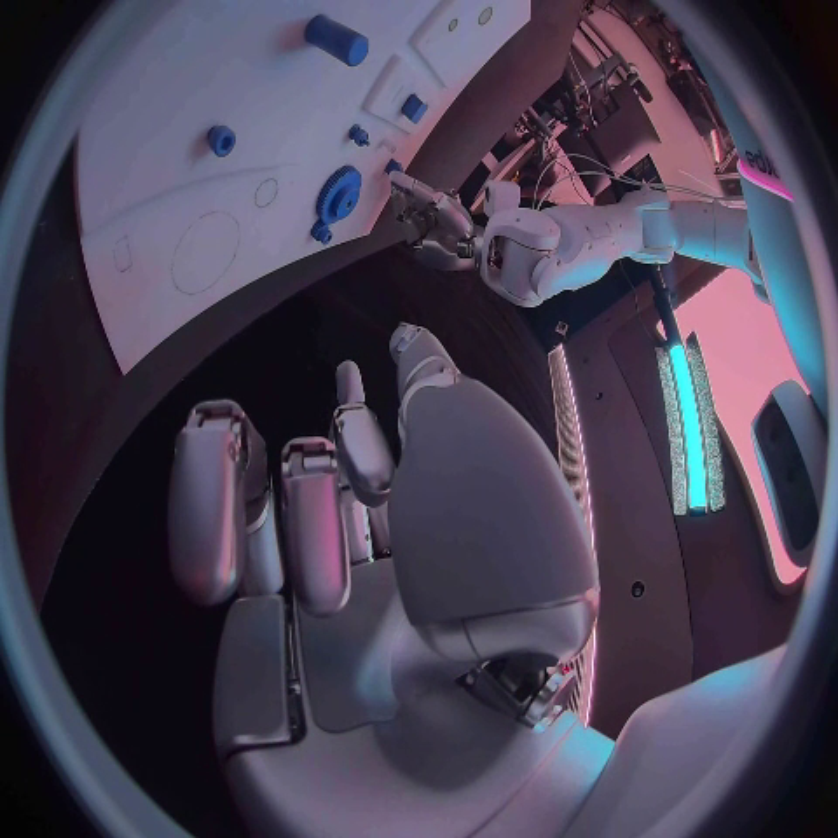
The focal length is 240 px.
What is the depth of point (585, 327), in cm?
219.4
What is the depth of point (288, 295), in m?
0.318
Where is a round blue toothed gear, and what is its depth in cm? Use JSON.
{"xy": [339, 196], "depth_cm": 20.4}
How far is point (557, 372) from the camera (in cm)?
217.4
